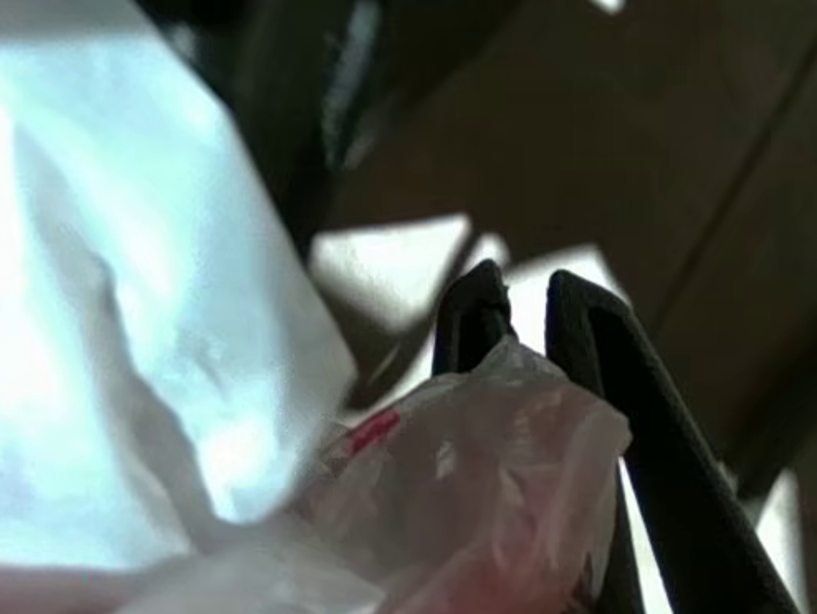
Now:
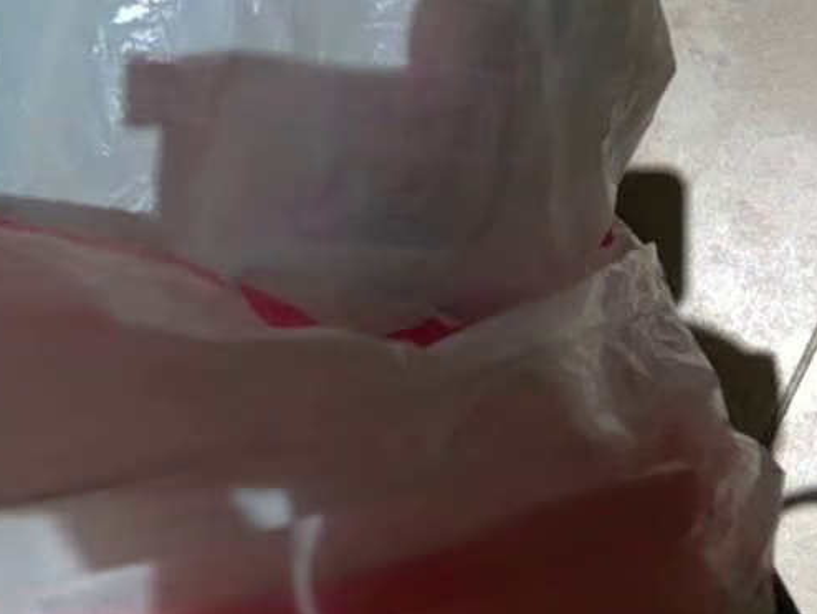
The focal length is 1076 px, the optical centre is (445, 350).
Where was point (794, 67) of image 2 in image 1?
out of view
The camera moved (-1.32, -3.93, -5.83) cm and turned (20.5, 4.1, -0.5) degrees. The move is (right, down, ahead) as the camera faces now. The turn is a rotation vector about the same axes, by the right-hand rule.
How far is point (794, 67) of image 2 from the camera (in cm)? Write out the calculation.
Same point in image 1: out of view, so can't triangulate
Depth by eye ≈ 35.0 cm
